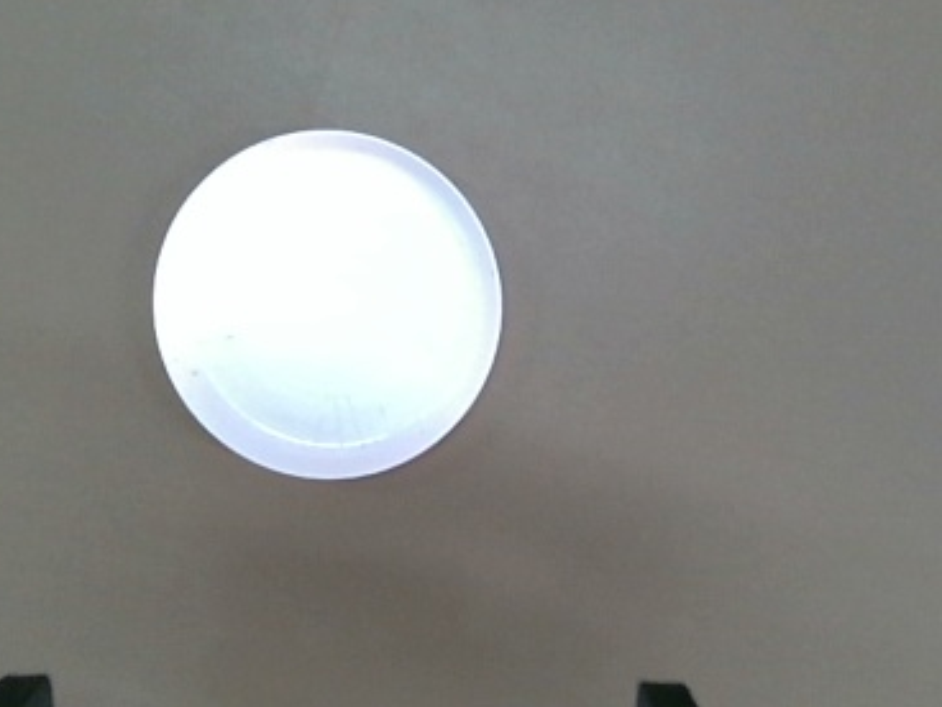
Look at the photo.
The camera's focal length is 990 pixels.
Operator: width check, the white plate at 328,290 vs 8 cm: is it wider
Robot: yes
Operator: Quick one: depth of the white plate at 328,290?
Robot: 21.3 in
